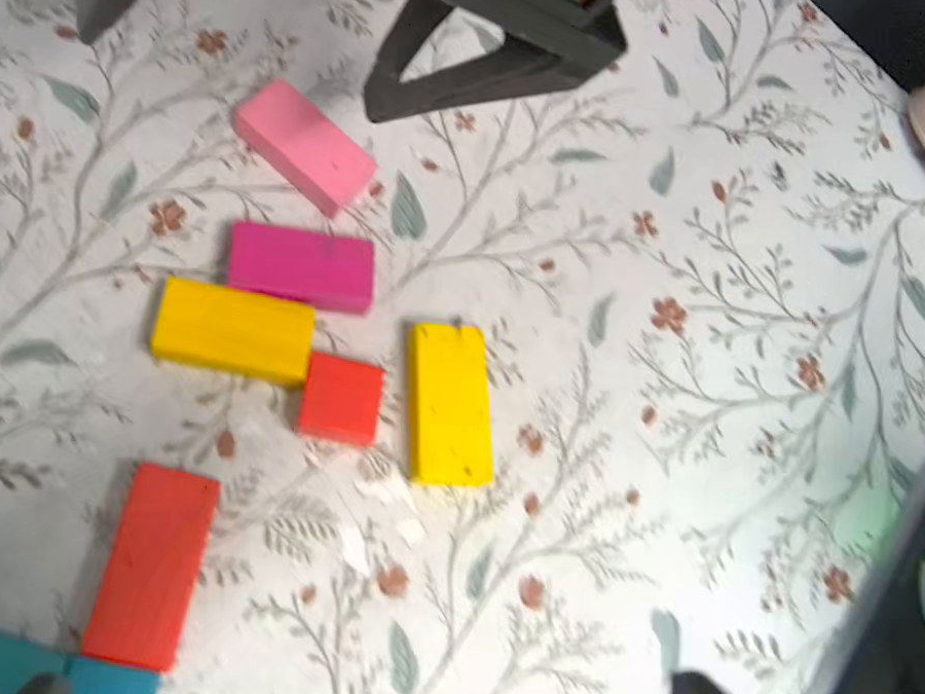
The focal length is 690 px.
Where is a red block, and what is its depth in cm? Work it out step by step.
Location: (175, 499)
Edges: (111, 557), (196, 581)
Size in the image = √((196 - 111)² + (581 - 557)²) = 88 px
Physical size ≈ 2.9 cm
Depth = focal length × physical size / size in the image = 690 × 2.9 / 88 = 22.7 cm
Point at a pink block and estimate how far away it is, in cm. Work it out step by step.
Location: (285, 125)
Edges: (254, 98), (357, 195)
Size in the image = √((357 - 254)² + (195 - 98)²) = 141 px
Physical size ≈ 6.1 cm
Depth = focal length × physical size / size in the image = 690 × 6.1 / 141 = 29.9 cm
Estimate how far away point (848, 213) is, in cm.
38.3
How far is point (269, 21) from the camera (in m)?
0.338
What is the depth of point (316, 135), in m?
0.303
